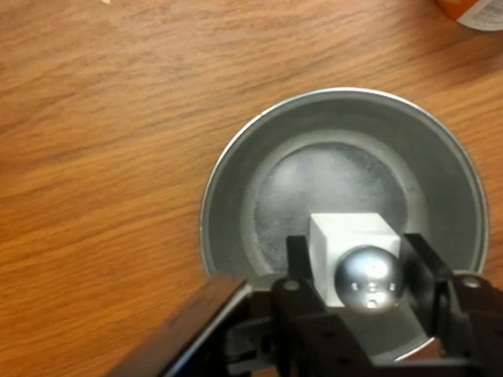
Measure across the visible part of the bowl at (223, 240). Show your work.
Real size: about 11.0 cm
Opposite edges: (205, 188), (478, 177)
Size in pixels = sqrt((478 - 205)^2 + (188 - 177)^2) = 273 px
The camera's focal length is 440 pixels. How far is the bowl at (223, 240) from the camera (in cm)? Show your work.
Depth = focal length * real size / size in pixels = 440 * 11.0 / 273 = 17.7 cm
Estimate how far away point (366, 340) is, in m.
0.20
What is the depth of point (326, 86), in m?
0.22
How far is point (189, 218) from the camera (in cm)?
23.0
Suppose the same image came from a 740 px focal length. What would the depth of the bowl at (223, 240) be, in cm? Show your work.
Depth = focal length * real size / size in pixels = 740 * 11.0 / 273 = 29.8 cm
